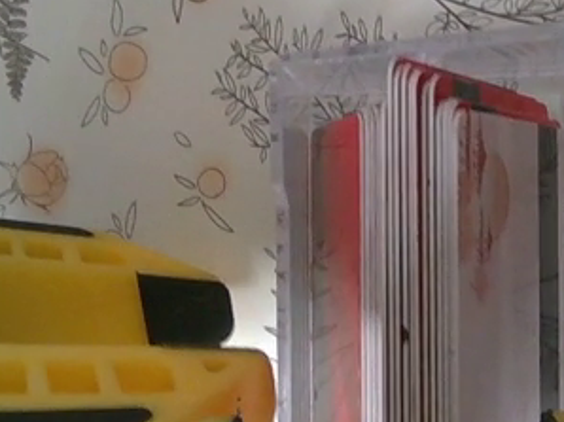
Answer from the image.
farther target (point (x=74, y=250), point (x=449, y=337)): point (x=74, y=250)
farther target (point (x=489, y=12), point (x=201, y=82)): point (x=201, y=82)
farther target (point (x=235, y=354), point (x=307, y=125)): point (x=307, y=125)
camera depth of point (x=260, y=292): 193 mm
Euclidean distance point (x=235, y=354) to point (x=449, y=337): 57 mm
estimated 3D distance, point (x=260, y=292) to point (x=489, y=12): 89 mm
